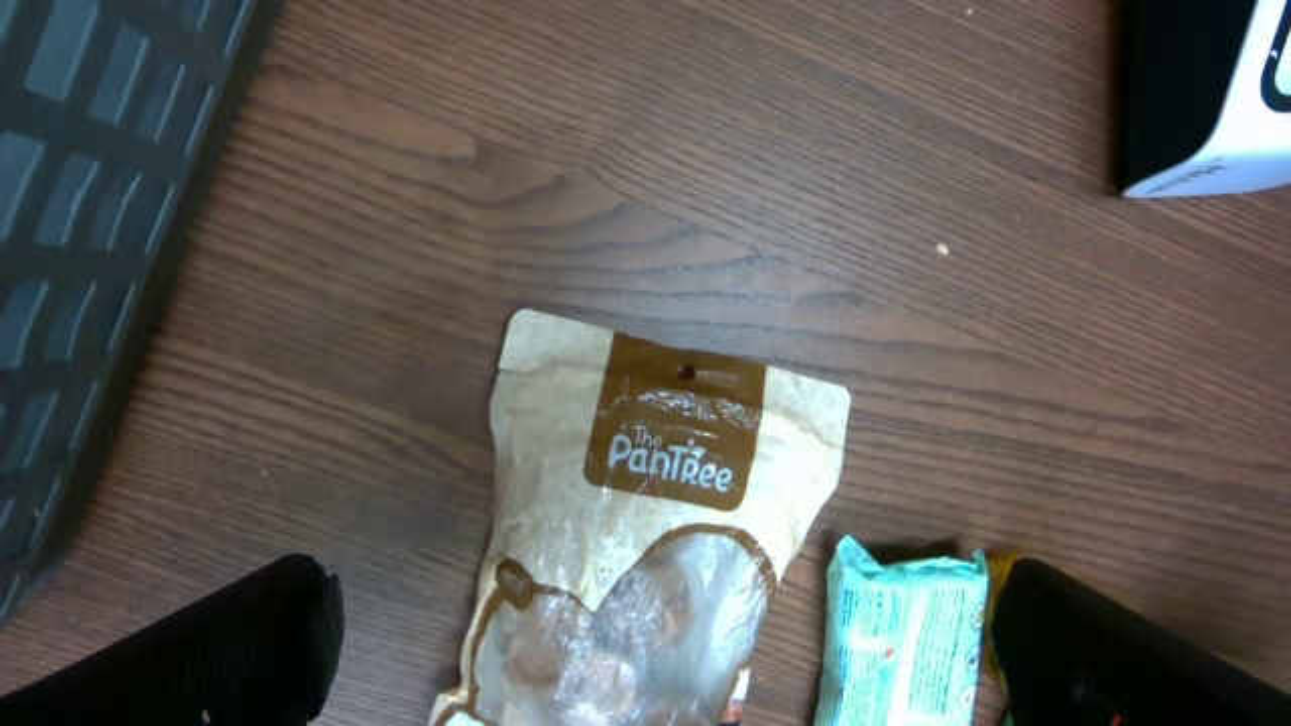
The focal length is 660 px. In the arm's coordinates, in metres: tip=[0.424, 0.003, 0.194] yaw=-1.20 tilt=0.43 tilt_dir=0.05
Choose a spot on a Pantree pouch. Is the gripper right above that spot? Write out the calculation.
Pantree pouch: pixel (670, 446)
Spot straight below the gripper: (583, 426)
Gap right in the image ≈ 0.035 m
Gap up in the image ≈ -0.008 m
Image right, in the arm's axes = (cos(yaw), sin(yaw)) = (cos(-1.20), sin(-1.20)) = (0.362, -0.932)
Image up, in the arm's axes = (-sin(yaw), cos(yaw)) = (0.932, 0.362)
Move = gap right × image right + gap up × image up = 0.035 × (0.362, -0.932) + (-0.008) × (0.932, 0.362) = (0.005, -0.036) m
Goal = tip + move = (0.424, 0.003) + (0.005, -0.036) = (0.429, -0.033) m
Distance to move = √(0.005² + (-0.036)²) = 0.036 m
Lined up (within 0.02 m)? 0.036 ≥ 0.02, so no
